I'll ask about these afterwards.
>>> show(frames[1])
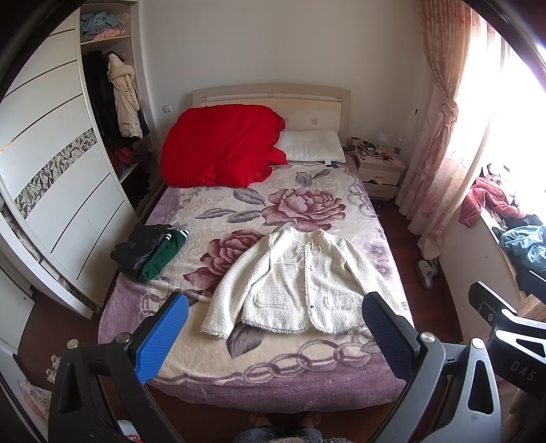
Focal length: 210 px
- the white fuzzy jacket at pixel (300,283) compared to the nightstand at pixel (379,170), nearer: The white fuzzy jacket.
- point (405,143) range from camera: 1.568 m.
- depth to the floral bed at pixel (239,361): 0.599 m.
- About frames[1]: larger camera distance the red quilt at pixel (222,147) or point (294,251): The red quilt at pixel (222,147).
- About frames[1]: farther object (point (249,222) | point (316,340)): Point (249,222).
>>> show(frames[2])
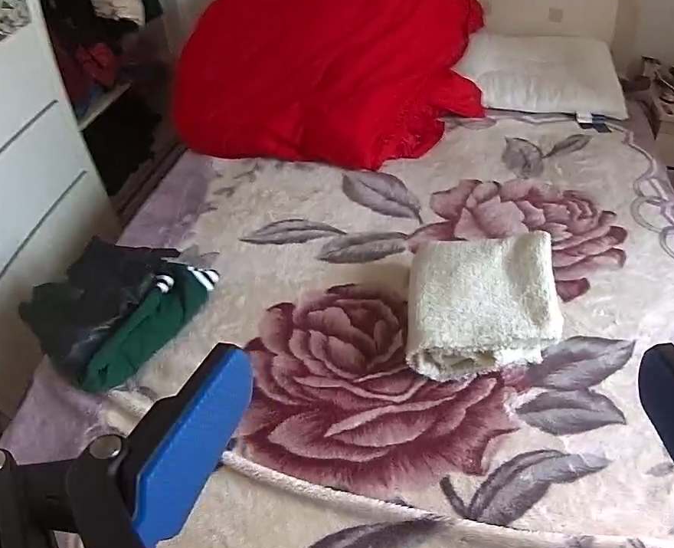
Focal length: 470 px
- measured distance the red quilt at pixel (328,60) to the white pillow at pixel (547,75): 0.665 m.
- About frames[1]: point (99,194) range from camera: 1.106 m.
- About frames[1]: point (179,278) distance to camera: 0.841 m.
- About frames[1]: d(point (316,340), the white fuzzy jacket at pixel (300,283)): 0.242 m.
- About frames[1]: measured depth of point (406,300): 0.742 m.
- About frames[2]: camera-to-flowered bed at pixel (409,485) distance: 0.610 m.
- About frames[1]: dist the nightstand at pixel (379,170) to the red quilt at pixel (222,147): 1.258 m.
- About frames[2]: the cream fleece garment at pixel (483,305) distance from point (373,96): 0.676 m.
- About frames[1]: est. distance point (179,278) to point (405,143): 2.104 m.
